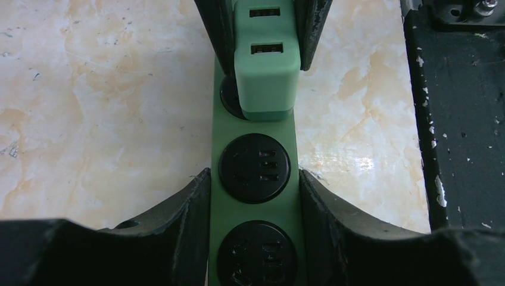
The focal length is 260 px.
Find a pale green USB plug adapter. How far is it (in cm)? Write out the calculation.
Position in the image: (267, 47)
Edge pixels: (234, 60), (299, 59)
Apparent size = sqrt((299 - 234)^2 + (60 - 59)^2) = 65 px
Physical size: about 2.5 cm
Depth = focal length * physical size / apparent size = 260 * 2.5 / 65 = 10.0 cm
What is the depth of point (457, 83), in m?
0.178
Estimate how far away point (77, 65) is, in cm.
19.0
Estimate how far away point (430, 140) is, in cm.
16.6
